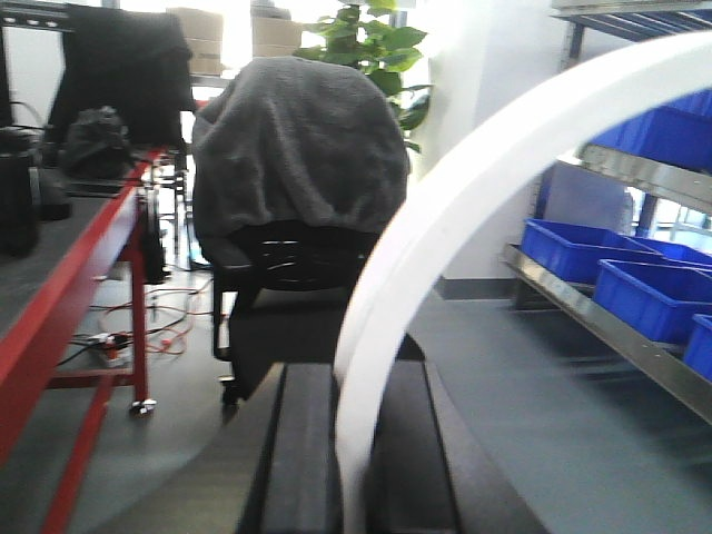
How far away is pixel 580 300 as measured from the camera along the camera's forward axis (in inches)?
76.93

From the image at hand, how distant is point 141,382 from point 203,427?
23.0 cm

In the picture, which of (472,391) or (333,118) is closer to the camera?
(333,118)

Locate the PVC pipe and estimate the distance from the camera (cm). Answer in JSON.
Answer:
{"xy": [445, 213], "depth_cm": 8.1}

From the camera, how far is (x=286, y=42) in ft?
8.351

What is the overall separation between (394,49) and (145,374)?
67.60 inches

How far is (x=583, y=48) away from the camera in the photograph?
2191 millimetres

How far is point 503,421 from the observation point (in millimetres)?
1820

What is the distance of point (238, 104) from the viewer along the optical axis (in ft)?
4.755

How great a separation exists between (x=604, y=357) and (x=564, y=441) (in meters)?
0.642

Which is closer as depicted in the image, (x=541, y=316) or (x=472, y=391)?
(x=472, y=391)

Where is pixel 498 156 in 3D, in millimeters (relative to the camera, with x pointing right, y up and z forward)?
(22, 12, 79)

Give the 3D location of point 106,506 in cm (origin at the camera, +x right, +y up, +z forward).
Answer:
(-59.3, -65.3, 136.4)

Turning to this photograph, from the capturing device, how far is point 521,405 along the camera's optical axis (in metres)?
1.907

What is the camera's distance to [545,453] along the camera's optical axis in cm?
169.4

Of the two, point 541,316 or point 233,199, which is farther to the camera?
point 541,316

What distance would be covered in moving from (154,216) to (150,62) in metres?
0.471

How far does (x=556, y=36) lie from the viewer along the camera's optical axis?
2224mm
